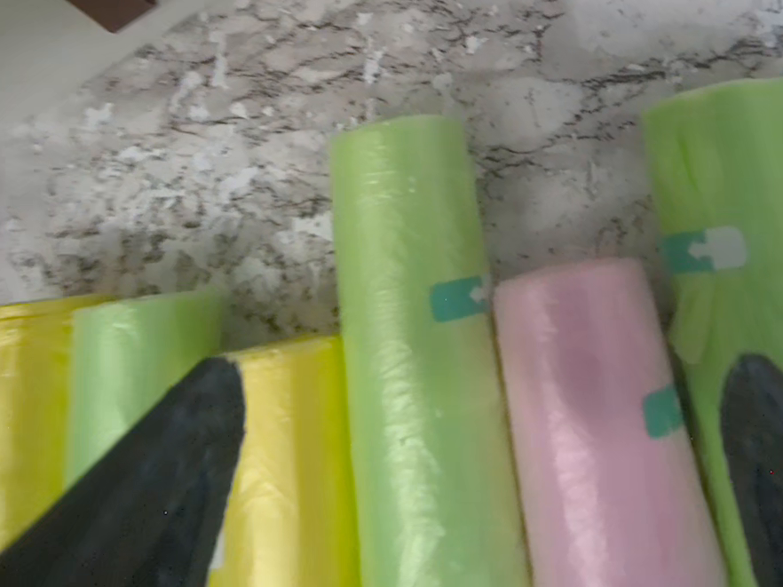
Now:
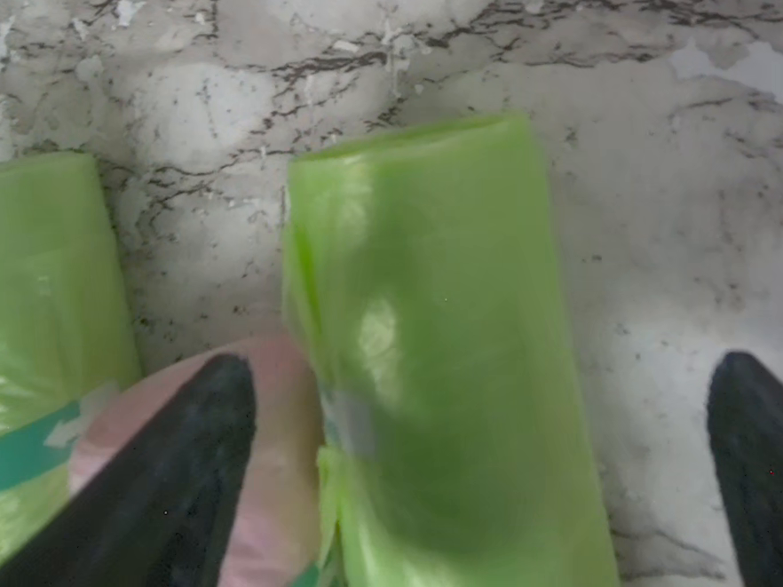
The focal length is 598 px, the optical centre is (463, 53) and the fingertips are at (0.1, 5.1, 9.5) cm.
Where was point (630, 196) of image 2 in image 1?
out of view
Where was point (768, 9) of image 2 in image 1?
out of view
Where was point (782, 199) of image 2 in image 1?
out of view
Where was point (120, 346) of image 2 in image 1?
[484, 258]
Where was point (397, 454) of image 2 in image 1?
[752, 271]
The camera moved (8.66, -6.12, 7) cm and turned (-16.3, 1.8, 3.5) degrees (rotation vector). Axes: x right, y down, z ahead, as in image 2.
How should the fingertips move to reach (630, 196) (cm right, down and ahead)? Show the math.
Match in image 1: out of view, so can't triangulate
Depth by eye: about 13.6 cm
Right of the camera: about 3.8 cm
Down from the camera: about 3.0 cm
From the fingertips = (right, down, depth) - fingertips = (3.8, 3.0, 13.6) - (0.1, 5.1, 9.5) = (3.7, -2.1, 4.1) cm
Between the fingers? no
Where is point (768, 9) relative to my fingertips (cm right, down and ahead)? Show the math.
Match in image 1: out of view, so can't triangulate
Depth by eye: about 13.1 cm
Right of the camera = (x - centre x) * depth / focal length = (768 - 463) * 13.1 / 598 = 6.7 cm
Down from the camera = (y - centre y) * depth / focal length = (9 - 53) * 13.1 / 598 = -1.0 cm
From the fingertips = (right, down, depth) - fingertips = (6.7, -1.0, 13.1) - (0.1, 5.1, 9.5) = (6.6, -6.1, 3.6) cm
Between the fingers? no
